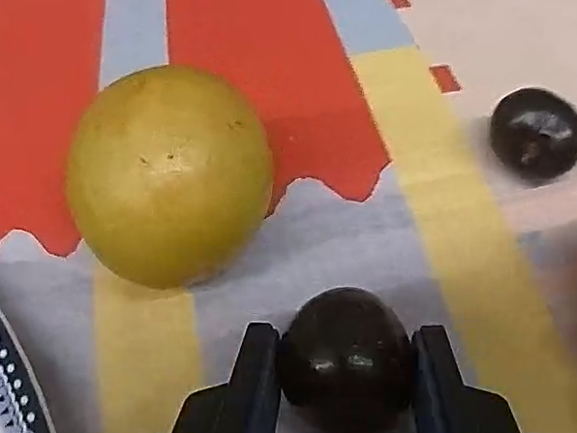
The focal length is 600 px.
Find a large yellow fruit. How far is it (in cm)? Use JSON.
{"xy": [170, 151], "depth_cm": 11.5}
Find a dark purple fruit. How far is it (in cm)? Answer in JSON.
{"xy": [343, 356], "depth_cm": 10.6}
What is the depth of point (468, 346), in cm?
13.6
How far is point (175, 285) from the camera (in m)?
0.13
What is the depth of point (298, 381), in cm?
10.7
